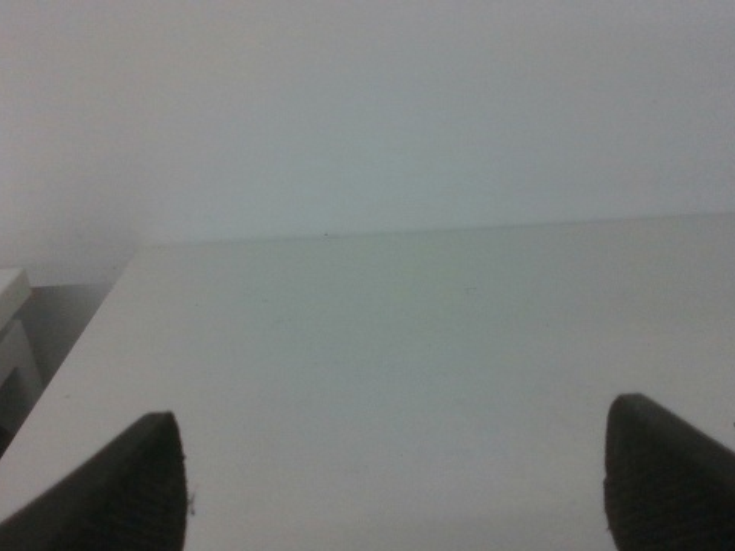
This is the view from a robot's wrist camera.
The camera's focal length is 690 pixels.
| closest between the spot at pixel column 129, row 458 and the spot at pixel column 685, row 159 | the spot at pixel column 129, row 458 |
| the spot at pixel column 515, row 369 vs the spot at pixel column 182, row 149 farther | the spot at pixel column 182, row 149 |
| depth reading for the spot at pixel column 176, row 326 | 525 mm |
| the spot at pixel column 333, row 63 depth (from camera) | 583 mm |
| the spot at pixel column 697, row 52 depth estimate | 580 mm |
| range the spot at pixel column 182, row 149 to the spot at pixel column 515, row 369 | 356 mm |
